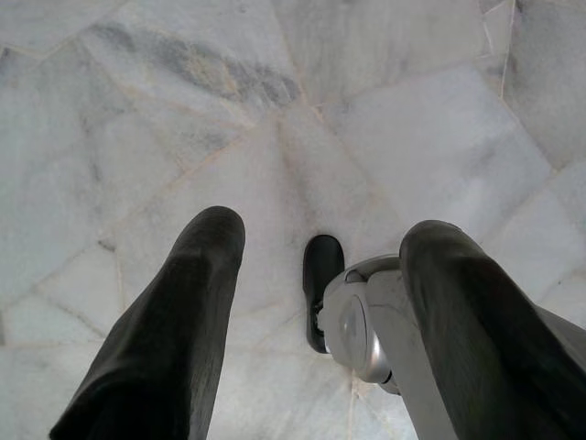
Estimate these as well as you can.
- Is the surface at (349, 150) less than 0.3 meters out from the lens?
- No.
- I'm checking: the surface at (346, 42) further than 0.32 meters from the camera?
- Yes.
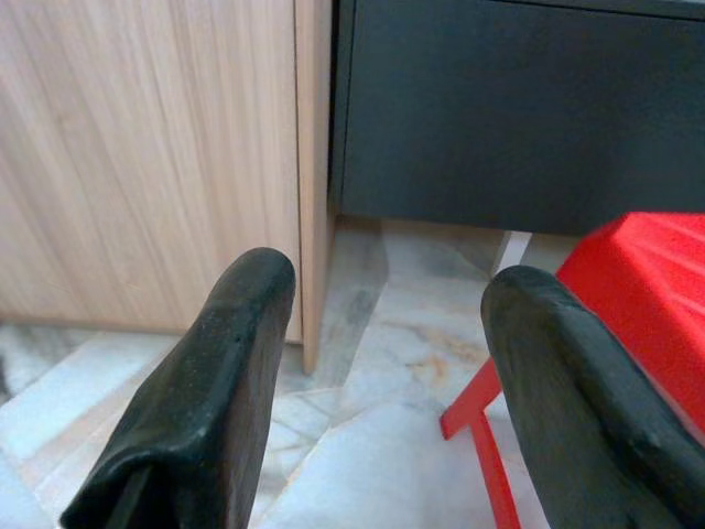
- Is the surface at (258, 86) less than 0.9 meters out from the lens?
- Yes.
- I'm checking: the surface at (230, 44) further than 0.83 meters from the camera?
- No.
